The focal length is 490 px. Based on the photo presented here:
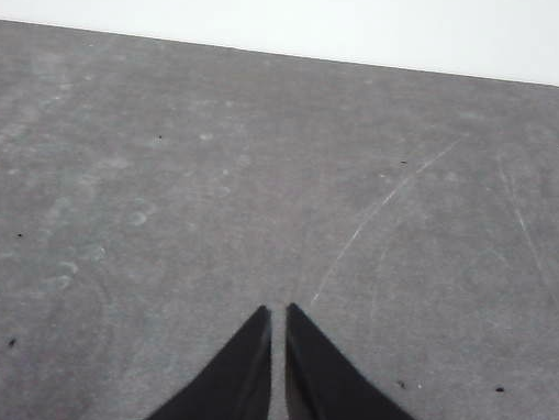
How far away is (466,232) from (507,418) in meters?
0.159

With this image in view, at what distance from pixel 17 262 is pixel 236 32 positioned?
1.541 ft

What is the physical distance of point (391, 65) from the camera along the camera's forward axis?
0.685 metres

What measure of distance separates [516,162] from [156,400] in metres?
0.414

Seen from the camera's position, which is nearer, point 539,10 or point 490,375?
point 490,375

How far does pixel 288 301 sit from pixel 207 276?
0.053 meters

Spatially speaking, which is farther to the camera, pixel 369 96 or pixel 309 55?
pixel 309 55

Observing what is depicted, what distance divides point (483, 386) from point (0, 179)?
342 mm

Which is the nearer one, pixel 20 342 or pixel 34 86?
pixel 20 342

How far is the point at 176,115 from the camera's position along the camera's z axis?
19.04 inches

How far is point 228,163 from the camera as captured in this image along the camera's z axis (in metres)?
0.423

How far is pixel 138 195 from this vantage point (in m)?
0.367

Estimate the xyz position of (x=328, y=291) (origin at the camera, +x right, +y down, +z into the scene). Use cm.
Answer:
(3.1, 5.1, 30.7)

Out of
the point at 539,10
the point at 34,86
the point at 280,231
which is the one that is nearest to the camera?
the point at 280,231

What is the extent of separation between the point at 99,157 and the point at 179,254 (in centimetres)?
13.8

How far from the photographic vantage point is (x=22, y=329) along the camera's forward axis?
0.834 feet

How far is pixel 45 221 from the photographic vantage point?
0.327 m

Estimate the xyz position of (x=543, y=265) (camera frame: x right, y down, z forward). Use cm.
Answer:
(18.8, 4.0, 35.7)

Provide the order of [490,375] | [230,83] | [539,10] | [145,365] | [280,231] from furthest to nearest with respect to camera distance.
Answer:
[539,10]
[230,83]
[280,231]
[490,375]
[145,365]

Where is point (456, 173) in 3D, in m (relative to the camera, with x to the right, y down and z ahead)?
(0.163, -0.034, 0.459)

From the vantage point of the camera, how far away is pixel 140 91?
0.521m

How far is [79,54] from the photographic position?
1.930 ft

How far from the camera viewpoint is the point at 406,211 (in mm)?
394
